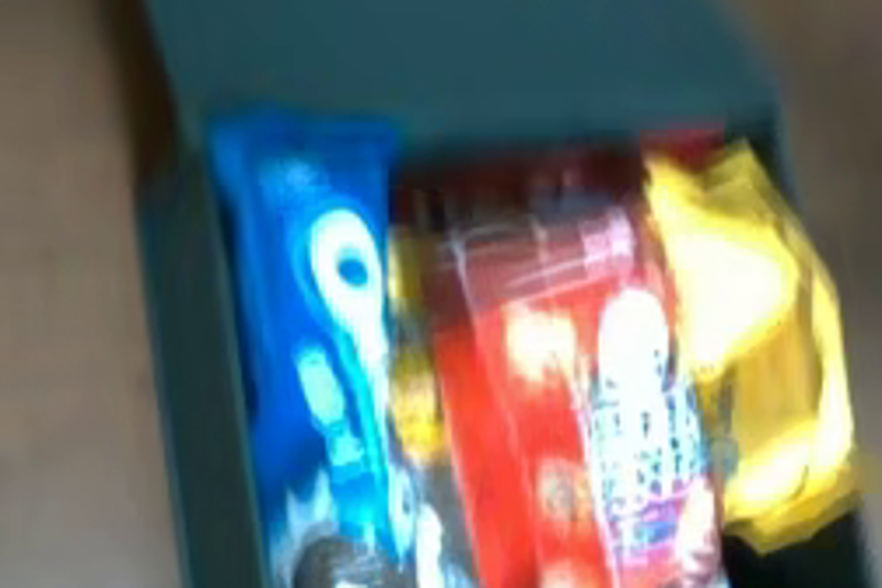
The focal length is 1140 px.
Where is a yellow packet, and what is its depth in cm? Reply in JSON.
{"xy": [761, 330], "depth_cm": 32.7}
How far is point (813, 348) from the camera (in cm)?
32.3
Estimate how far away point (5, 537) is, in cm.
34.7
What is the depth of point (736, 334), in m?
0.329
